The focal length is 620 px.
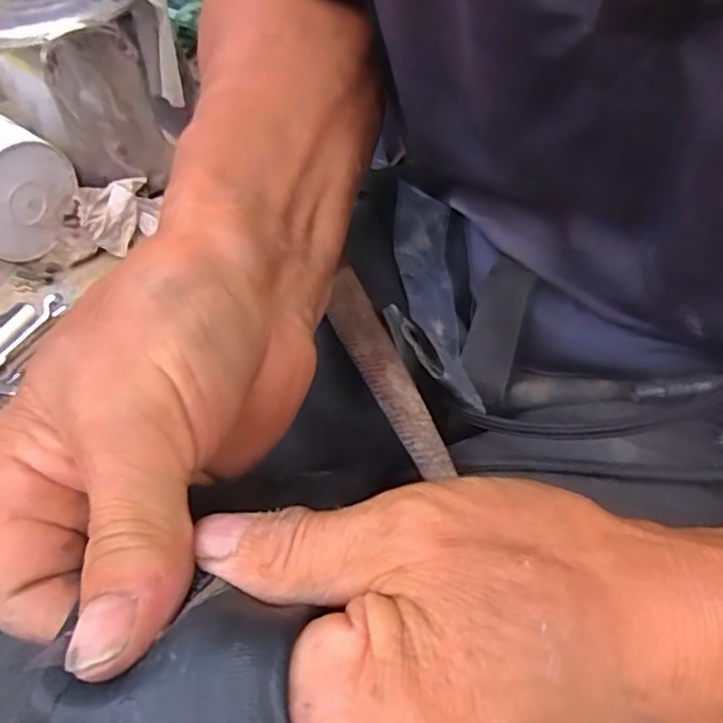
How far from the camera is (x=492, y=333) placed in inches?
10.76

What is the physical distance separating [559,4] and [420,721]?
18.4cm

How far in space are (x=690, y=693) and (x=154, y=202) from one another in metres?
0.960

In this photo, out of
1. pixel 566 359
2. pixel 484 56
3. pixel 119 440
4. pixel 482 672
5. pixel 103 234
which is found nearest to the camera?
pixel 482 672

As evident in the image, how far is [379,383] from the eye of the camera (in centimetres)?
24.5

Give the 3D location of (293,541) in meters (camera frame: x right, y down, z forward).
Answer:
(-0.015, 0.041, 0.138)

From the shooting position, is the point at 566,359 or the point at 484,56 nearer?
the point at 484,56

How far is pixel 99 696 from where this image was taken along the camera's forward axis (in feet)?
0.398

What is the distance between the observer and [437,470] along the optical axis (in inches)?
8.38

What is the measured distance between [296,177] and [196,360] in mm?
101

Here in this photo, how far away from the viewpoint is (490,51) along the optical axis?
0.676 feet

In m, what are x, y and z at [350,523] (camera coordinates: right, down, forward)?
(-0.002, 0.036, 0.134)

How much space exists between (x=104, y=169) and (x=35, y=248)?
0.524 feet

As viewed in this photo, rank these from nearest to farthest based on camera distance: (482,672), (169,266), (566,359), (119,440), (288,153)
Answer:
1. (482,672)
2. (119,440)
3. (169,266)
4. (288,153)
5. (566,359)

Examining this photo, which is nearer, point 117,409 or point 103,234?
point 117,409

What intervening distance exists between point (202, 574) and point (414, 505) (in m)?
0.056

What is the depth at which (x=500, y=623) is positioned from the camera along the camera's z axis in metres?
0.111

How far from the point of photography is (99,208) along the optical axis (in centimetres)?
92.2

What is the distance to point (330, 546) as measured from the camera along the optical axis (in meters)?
0.133

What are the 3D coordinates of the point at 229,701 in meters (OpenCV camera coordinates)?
(-0.025, 0.064, 0.112)

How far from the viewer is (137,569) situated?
0.135 m

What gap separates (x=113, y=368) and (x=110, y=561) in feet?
0.144

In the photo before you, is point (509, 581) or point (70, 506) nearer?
point (509, 581)
